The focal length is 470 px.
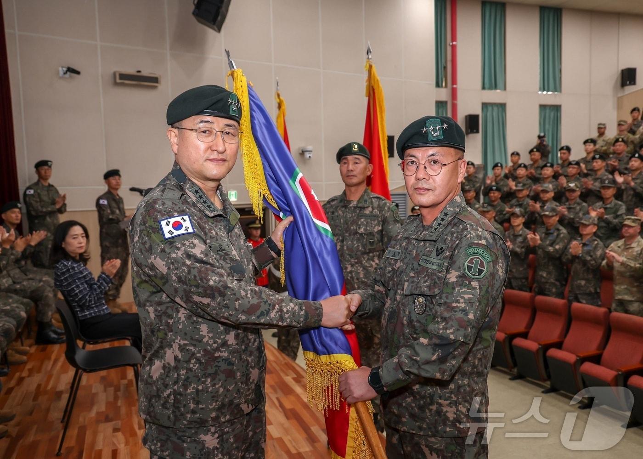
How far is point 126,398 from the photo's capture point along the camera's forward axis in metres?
3.70

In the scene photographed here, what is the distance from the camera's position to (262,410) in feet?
5.82

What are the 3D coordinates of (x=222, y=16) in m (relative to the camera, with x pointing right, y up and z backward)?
(-1.47, 3.15, -6.90)

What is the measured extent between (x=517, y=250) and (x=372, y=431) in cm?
456

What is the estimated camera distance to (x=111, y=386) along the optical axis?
3.97 m

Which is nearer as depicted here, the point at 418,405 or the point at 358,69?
the point at 418,405

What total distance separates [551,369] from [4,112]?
708 centimetres

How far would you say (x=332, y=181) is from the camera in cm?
916

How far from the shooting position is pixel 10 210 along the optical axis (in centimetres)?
537

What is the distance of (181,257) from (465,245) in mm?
923

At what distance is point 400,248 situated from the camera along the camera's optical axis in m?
1.87

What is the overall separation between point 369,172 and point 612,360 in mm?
2583

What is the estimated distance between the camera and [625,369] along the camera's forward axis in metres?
3.59

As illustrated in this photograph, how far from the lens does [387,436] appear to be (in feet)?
6.03

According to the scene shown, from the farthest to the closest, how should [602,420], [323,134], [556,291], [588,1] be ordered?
[588,1], [323,134], [556,291], [602,420]

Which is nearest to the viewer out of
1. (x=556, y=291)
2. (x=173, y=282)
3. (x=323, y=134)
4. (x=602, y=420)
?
(x=173, y=282)

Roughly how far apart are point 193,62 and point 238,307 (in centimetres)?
720

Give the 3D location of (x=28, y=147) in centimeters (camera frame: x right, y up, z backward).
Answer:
(-411, 115, -654)

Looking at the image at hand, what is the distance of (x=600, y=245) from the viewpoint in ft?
15.7

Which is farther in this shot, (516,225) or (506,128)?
(506,128)

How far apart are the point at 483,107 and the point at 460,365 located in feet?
35.1

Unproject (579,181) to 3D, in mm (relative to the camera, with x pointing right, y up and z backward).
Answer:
(4170, 772, -7543)

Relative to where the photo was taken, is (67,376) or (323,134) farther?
(323,134)
